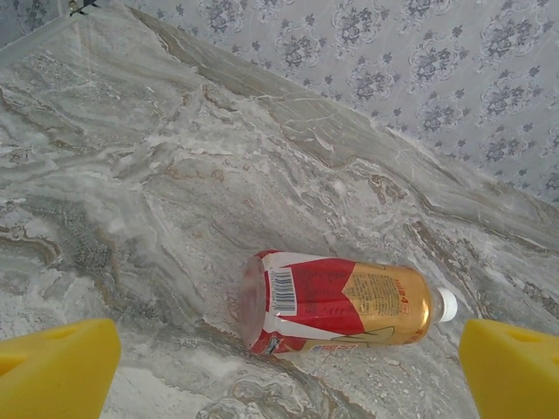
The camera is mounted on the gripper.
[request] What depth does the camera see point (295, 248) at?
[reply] 328 millimetres
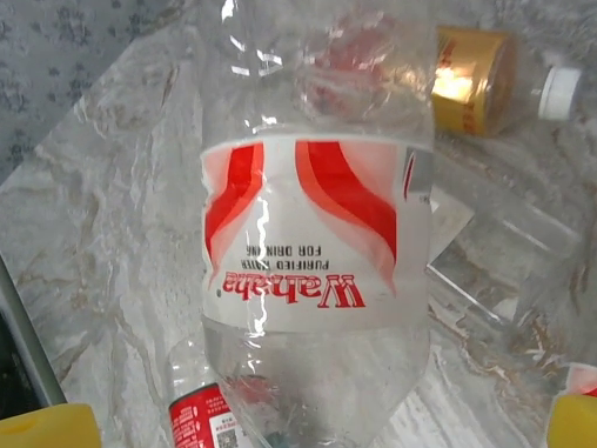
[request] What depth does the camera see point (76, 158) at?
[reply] 522 millimetres
